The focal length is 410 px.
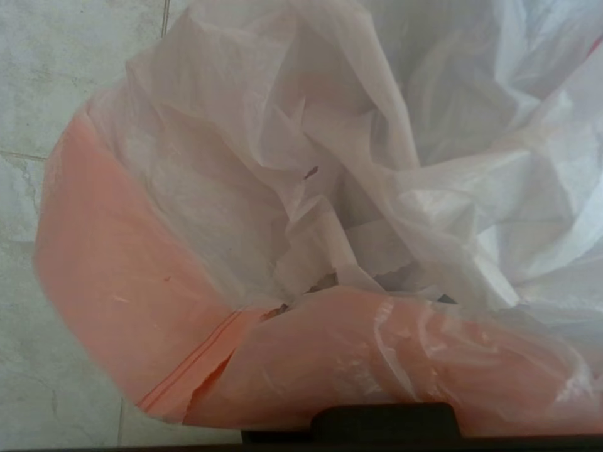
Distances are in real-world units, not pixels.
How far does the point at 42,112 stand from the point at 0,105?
0.026m

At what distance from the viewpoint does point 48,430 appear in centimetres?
45.1

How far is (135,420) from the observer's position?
1.548 feet

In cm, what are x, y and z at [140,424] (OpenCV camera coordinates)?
(-18.9, 23.4, 47.7)

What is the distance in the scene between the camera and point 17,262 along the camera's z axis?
355 millimetres

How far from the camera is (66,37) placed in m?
0.287

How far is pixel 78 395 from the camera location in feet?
1.434

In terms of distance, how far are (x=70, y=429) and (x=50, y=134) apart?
1.110 ft

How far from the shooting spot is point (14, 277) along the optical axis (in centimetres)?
36.2

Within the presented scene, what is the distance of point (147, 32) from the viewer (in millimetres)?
297

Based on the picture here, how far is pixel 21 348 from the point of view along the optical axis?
39.6 cm

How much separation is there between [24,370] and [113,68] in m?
0.312

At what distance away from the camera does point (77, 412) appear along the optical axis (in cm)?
44.8

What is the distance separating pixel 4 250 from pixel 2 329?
0.289 ft

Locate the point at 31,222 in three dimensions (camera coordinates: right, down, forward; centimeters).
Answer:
(-22.5, -0.3, 34.3)

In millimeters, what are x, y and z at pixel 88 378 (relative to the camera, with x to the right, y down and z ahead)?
(-224, 161, 429)
